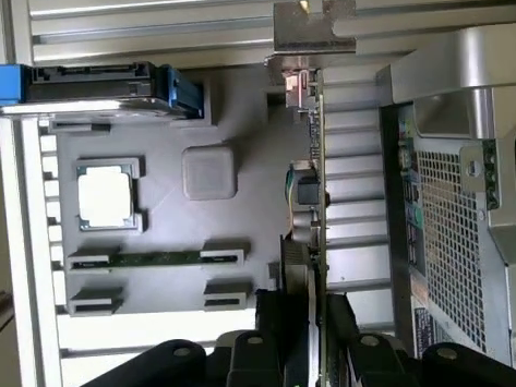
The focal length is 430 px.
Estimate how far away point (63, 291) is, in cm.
37.9
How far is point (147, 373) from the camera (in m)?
0.09
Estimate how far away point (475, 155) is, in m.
0.22
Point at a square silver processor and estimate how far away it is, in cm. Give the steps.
Location: (105, 179)
Edge pixels: (107, 159), (111, 229)
Apparent size = sqrt((111 - 107)^2 + (229 - 159)^2) = 70 px
Actual size: about 5.9 cm
Distance = focal length * actual size / apparent size = 430 * 5.9 / 70 = 36.2 cm
